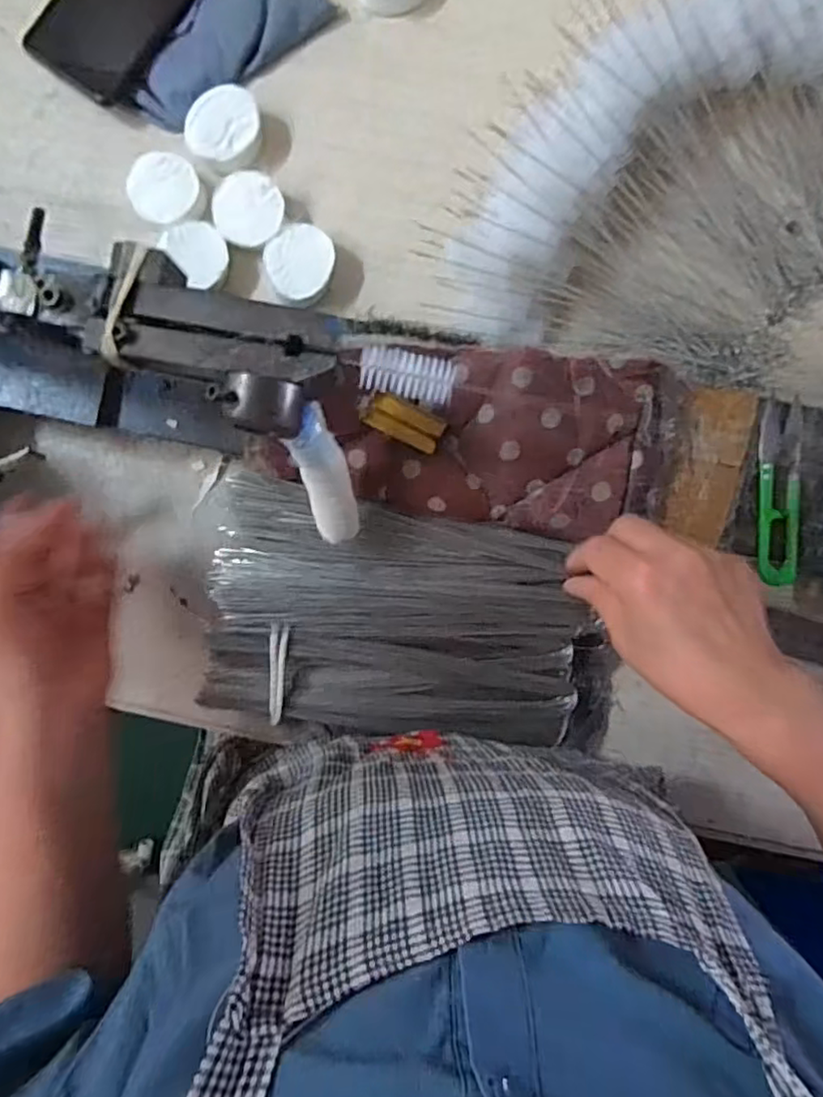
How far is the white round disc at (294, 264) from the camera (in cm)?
43.6
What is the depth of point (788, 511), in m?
0.394
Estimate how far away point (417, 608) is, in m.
0.407
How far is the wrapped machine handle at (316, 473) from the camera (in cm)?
35.6
